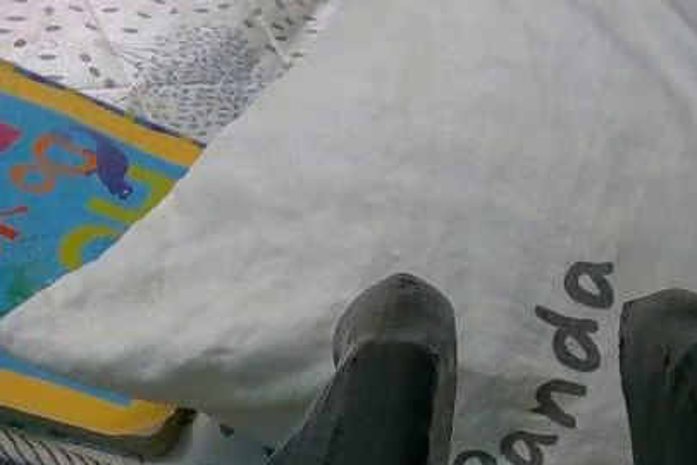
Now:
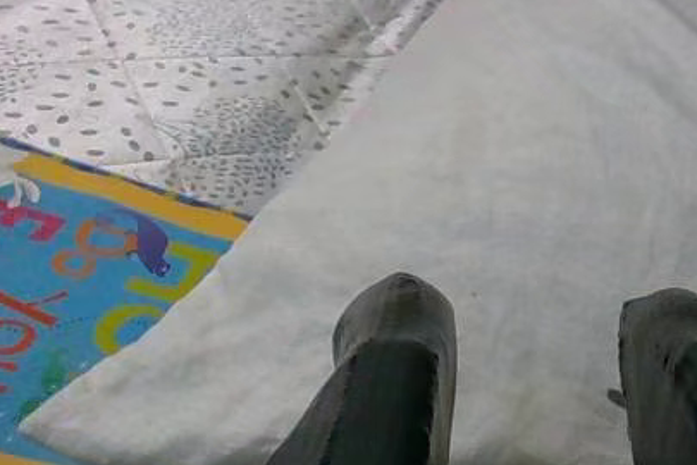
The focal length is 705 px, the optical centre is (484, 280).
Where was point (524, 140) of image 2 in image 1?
[467, 71]
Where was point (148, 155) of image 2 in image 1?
[109, 82]
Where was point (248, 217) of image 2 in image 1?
[204, 144]
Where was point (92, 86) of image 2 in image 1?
[49, 10]
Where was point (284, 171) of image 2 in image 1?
[247, 101]
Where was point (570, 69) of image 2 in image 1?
[516, 3]
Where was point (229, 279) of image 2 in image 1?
[185, 202]
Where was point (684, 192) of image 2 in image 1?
[615, 124]
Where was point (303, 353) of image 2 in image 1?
[255, 272]
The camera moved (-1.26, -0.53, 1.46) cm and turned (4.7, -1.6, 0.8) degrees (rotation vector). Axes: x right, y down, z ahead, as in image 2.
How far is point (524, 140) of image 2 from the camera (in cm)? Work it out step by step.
Same point in image 1: (467, 71)
Lens distortion: small
Corrected for the turn = (467, 71) rotated by (-4.7, 1.6, -0.8) degrees = (484, 133)
Parallax in x = 484 − 524 = -40 px
Pixels from centre = 484 − 484 = 0 px
Depth = (focal length × move right − pixels from centre × move ahead) ÷ parallax = (705 × (-1.26) − 0 × 1.46) ÷ (-40) = (-888.3 − 0) ÷ (-40) = -888.3 ÷ (-40) = 22.2 cm
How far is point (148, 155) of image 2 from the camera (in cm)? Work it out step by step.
Same point in image 1: (109, 82)
Lens distortion: small
Corrected for the turn = (109, 82) rotated by (-4.7, 1.6, -0.8) degrees = (138, 150)
Parallax in x = 138 − 148 = -10 px
Pixels from centre = 138 − 484 = -346 px
Depth = (focal length × move right − pixels from centre × move ahead) ÷ parallax = (705 × (-1.26) − (-346) × 1.46) ÷ (-10) = (-888.3 − (-505.16)) ÷ (-10) = -383.14 ÷ (-10) = 38.3 cm
